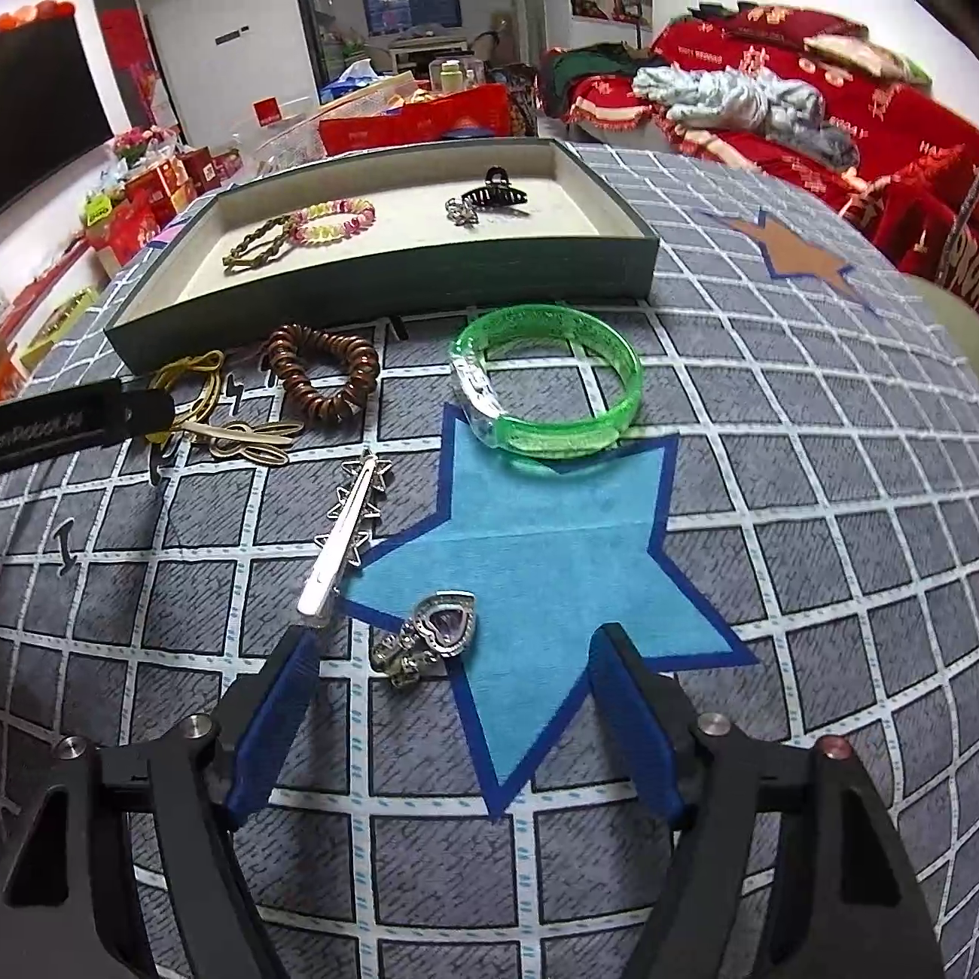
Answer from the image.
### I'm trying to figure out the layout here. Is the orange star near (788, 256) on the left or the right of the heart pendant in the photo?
right

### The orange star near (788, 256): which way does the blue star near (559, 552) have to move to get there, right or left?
right

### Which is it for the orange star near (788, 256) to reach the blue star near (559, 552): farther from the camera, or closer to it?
closer

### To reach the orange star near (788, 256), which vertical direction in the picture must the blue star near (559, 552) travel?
up

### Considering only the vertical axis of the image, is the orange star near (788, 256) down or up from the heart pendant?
up

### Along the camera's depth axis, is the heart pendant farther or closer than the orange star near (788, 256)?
closer

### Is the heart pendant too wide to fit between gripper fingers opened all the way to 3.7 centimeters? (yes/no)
no

